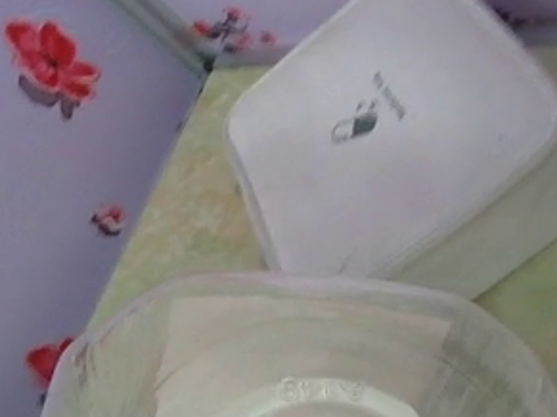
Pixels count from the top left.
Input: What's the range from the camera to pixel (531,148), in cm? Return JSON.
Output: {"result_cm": 44.9}
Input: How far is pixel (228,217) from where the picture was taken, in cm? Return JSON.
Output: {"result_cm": 73.7}
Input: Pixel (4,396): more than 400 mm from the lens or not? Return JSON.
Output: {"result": true}
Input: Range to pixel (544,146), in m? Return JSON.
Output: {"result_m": 0.445}
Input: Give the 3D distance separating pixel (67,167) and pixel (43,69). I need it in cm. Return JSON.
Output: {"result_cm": 10.8}
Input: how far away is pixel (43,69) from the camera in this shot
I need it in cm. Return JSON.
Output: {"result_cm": 81.6}
